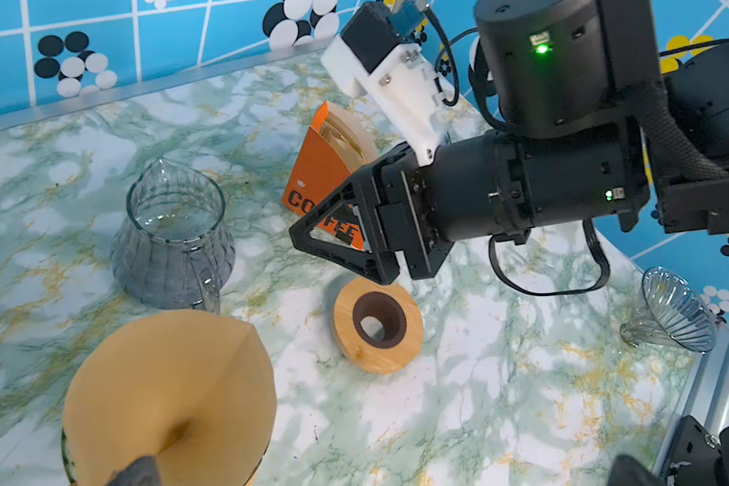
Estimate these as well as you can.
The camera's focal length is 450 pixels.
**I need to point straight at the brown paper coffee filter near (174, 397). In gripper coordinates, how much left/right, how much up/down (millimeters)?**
left: 117 / down: 118

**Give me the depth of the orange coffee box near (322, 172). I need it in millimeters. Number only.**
491

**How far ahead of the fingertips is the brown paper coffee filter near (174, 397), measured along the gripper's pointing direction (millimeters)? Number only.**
132

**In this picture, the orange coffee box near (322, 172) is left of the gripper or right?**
left

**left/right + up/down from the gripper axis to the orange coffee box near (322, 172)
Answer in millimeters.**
left: 56 / down: 91

